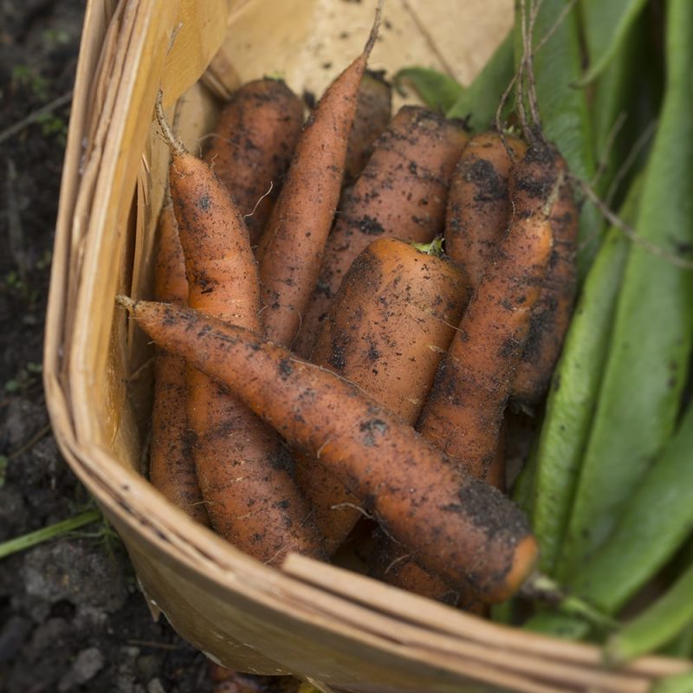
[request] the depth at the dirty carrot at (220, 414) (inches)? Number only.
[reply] 14.2
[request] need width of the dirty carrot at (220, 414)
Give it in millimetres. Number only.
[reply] 26
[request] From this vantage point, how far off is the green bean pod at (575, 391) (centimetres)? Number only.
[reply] 35.3
